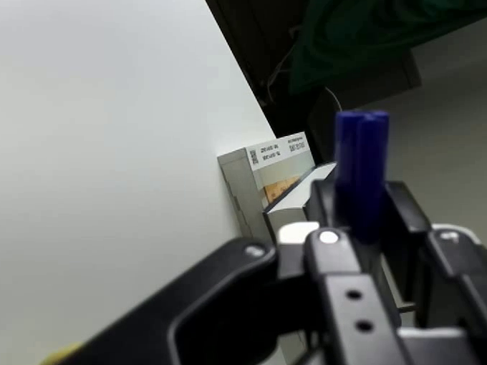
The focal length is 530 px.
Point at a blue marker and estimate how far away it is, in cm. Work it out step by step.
Pixel: (362, 159)
Endpoints: (361, 241), (362, 111)
Apparent size = √((362 - 361)² + (241 - 111)²) = 130 px
Physical size ≈ 3.8 cm
Distance = focal length · physical size / apparent size = 530 · 3.8 / 130 = 15.5 cm
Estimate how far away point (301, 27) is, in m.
2.268
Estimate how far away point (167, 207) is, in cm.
43.6
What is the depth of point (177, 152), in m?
0.477
